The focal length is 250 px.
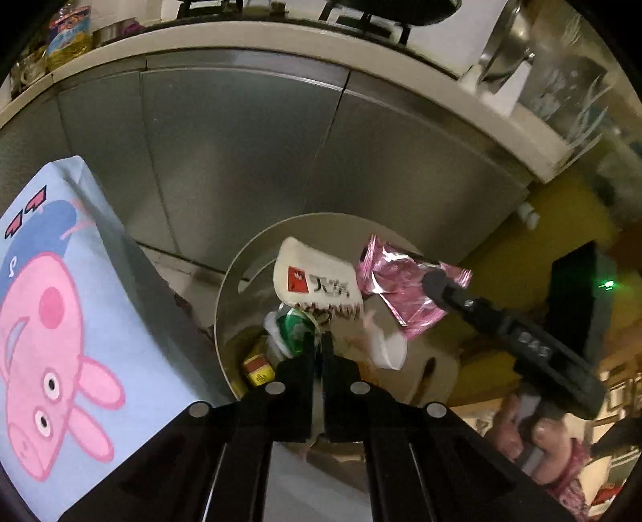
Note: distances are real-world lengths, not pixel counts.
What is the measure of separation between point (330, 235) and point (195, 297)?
703 millimetres

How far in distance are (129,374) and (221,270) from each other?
0.71 meters

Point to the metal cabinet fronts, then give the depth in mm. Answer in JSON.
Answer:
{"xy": [241, 161], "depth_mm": 401}

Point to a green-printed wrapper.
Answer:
(295, 329)

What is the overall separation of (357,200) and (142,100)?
1.563 ft

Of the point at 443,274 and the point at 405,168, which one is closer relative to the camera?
the point at 443,274

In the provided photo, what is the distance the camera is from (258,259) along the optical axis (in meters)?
0.22

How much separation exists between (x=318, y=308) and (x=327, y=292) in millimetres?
14

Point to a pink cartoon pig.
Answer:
(60, 321)

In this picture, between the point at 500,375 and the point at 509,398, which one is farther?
the point at 500,375

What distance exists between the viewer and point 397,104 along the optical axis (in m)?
0.27

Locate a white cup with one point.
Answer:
(387,347)

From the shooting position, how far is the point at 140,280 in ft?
0.51

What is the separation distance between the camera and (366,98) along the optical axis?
27.3cm

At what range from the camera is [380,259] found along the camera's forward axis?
0.605ft

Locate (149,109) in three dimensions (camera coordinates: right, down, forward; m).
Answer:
(-0.321, -0.320, 0.306)

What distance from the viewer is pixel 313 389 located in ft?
0.28

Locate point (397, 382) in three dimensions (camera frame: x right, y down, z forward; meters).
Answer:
(0.080, 0.107, 0.223)

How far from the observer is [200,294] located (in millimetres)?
796

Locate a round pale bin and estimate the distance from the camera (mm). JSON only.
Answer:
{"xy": [231, 289], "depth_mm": 187}

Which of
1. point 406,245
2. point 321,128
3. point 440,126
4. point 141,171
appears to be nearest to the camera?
point 406,245

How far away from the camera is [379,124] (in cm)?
30.2
